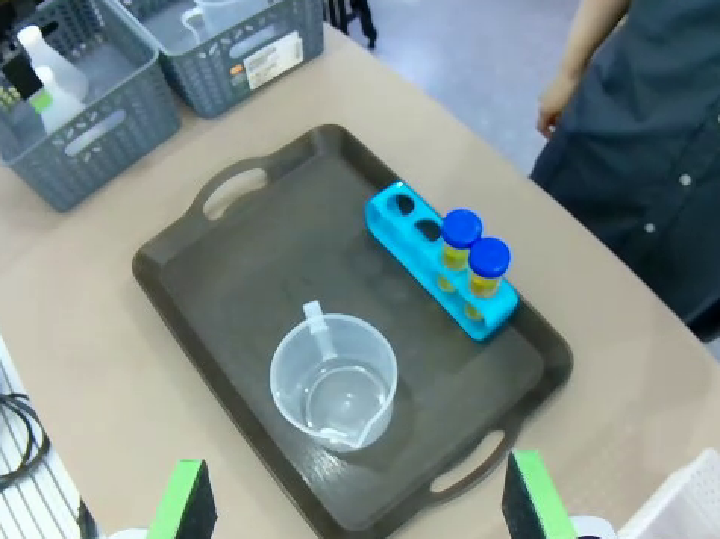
Can you see whether the point at 284,247 or the point at 564,479 is farther from the camera? Answer in JSON. -> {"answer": "point at 284,247"}
I wonder if the point at 132,64 is further away from the camera than the tray at 229,303. Answer in JSON. -> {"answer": true}
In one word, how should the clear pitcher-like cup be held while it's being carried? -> Upright
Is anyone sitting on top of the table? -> No, nobody is.
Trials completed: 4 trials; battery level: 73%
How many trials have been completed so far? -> So far, 4 trials have been completed.
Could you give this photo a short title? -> Lab Tray with Beaker and Tubes
Please report the distance between the lens and the point at 467,132. Report lengths in cm. Answer in JSON. -> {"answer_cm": 64.7}
